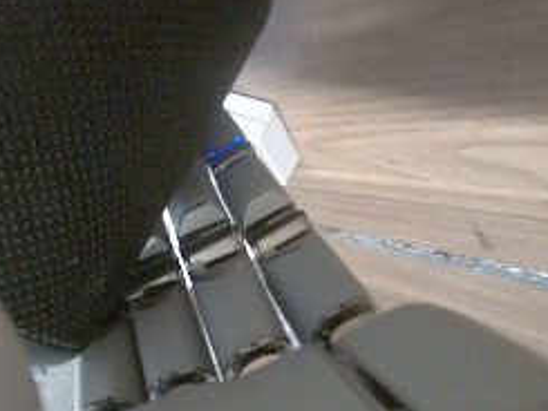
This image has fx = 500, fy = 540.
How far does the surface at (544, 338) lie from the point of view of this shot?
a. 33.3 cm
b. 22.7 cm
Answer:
a
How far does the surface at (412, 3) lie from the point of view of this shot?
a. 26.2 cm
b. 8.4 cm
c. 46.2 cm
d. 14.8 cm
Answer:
d
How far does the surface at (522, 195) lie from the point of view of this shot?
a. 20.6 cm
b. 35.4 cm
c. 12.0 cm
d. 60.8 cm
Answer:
a
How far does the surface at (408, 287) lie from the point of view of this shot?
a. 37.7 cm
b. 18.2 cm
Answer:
a
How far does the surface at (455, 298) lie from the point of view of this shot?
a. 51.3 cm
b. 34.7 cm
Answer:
b
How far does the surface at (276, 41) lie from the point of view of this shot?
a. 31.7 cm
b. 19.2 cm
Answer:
b
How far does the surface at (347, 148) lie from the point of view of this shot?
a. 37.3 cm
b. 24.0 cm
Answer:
b
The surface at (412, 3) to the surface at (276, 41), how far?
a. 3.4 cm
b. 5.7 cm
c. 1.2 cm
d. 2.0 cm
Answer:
b
